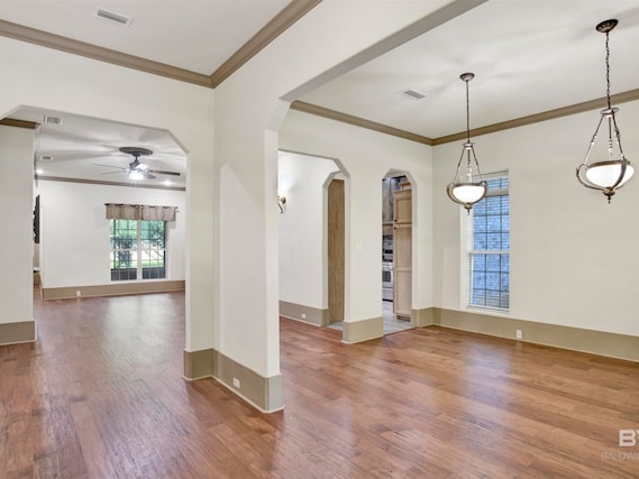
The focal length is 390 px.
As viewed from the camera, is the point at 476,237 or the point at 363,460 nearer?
the point at 363,460

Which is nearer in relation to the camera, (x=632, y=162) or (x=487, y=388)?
(x=487, y=388)

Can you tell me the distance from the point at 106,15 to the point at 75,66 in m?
0.64

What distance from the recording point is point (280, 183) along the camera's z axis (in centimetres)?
726

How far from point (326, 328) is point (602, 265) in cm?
387

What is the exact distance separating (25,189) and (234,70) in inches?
149

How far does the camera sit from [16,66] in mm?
3065

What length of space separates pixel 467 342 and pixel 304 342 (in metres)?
2.24

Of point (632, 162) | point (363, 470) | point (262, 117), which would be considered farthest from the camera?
point (632, 162)

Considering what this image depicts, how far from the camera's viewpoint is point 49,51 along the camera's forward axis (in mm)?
3194

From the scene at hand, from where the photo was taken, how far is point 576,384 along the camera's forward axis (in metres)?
3.61

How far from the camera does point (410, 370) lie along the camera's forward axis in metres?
4.09

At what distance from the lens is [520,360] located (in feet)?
14.4

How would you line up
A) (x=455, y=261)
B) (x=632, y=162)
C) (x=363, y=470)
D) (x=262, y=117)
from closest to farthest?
(x=363, y=470)
(x=262, y=117)
(x=632, y=162)
(x=455, y=261)

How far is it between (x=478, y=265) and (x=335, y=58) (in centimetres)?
453

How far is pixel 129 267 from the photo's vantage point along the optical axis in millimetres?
10749

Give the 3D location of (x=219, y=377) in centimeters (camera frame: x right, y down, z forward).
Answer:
(-97, 135, 382)

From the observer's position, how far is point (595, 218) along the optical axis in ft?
14.9

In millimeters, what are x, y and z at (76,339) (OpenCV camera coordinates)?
(-3457, 1428, 5648)

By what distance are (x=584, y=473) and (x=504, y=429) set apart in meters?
0.60

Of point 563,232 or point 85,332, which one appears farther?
point 85,332

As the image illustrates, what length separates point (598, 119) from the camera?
449cm

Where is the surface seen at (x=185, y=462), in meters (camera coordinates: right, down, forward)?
(-0.83, 1.39, 2.43)
